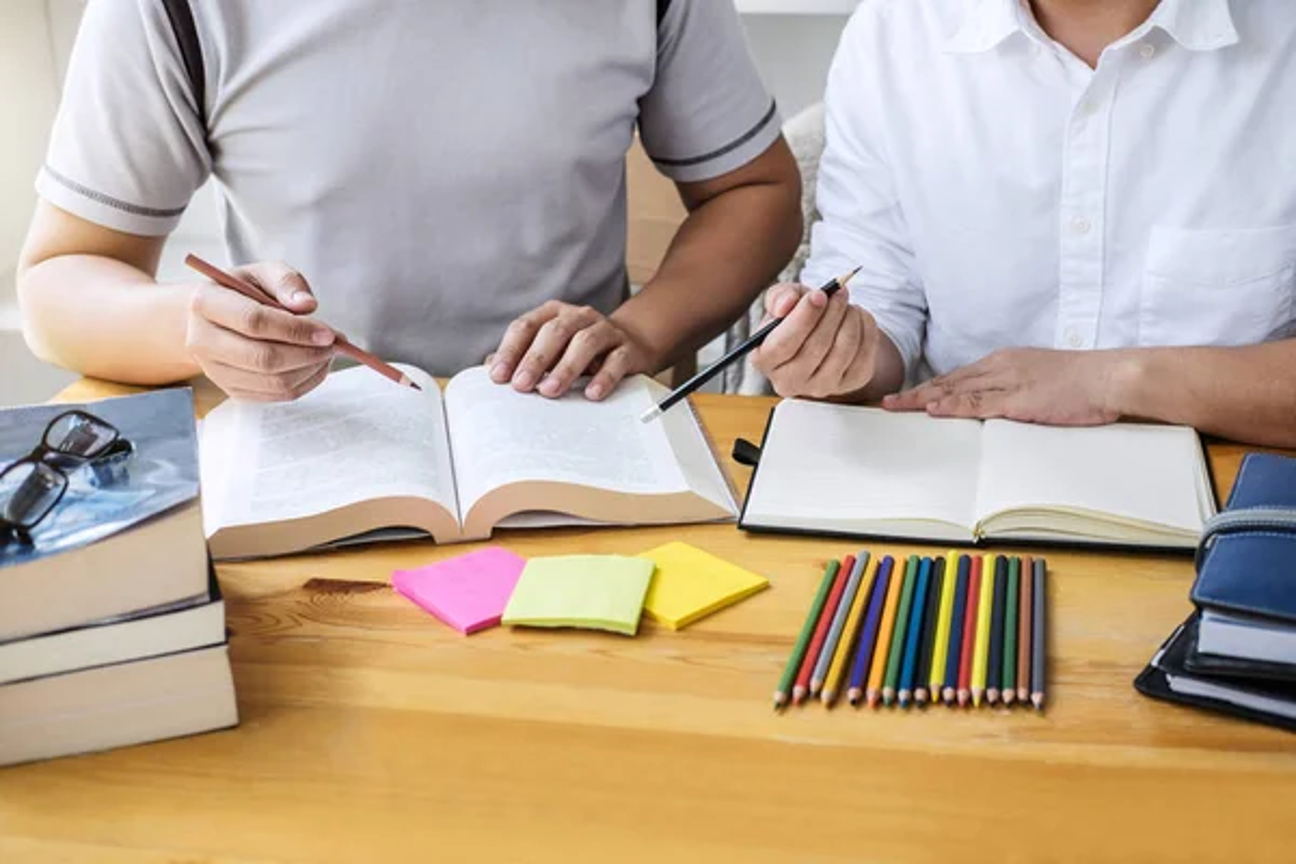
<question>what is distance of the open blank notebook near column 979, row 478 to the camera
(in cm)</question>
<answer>137.7 cm</answer>
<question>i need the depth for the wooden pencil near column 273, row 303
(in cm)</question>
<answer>138.8 cm</answer>
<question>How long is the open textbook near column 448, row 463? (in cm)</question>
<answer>31.1 cm</answer>
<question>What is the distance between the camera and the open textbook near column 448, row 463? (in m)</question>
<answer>1.382 m</answer>
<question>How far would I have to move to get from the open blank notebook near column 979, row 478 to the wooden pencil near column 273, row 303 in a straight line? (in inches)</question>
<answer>18.0 in</answer>
